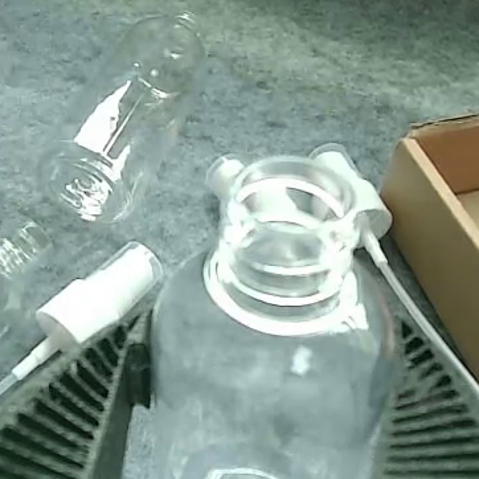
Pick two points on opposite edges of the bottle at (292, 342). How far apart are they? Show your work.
Real span ~ 4.6 cm
Endpoints: (151, 342), (396, 342)
Apparent span = 396 - 151 = 245 px
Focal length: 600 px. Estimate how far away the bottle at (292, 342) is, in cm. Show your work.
Distance from the camera = focal length * real span / apparent span = 600 * 4.6 / 245 = 11.3 cm
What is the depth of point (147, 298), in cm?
20.9
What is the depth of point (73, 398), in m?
0.10
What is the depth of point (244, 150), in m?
0.26
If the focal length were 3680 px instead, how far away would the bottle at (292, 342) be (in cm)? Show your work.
Distance from the camera = focal length * real span / apparent span = 3680 * 4.6 / 245 = 69.1 cm
